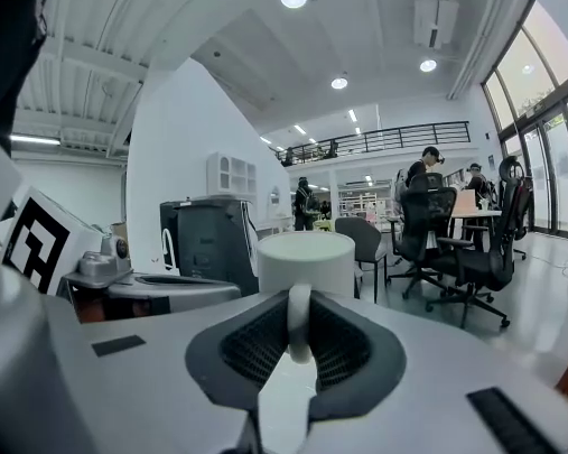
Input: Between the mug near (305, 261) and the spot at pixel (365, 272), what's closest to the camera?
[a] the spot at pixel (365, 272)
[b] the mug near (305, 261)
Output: [b] the mug near (305, 261)
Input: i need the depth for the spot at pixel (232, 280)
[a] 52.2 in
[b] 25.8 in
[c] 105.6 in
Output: [a] 52.2 in
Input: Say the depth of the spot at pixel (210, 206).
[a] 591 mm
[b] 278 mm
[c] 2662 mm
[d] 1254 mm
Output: [d] 1254 mm
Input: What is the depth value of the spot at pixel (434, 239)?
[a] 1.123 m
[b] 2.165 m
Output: [a] 1.123 m
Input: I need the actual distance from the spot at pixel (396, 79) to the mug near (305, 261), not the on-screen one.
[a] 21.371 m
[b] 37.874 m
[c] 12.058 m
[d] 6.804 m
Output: [d] 6.804 m
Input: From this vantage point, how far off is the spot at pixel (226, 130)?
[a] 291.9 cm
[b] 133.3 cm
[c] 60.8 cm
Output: [a] 291.9 cm
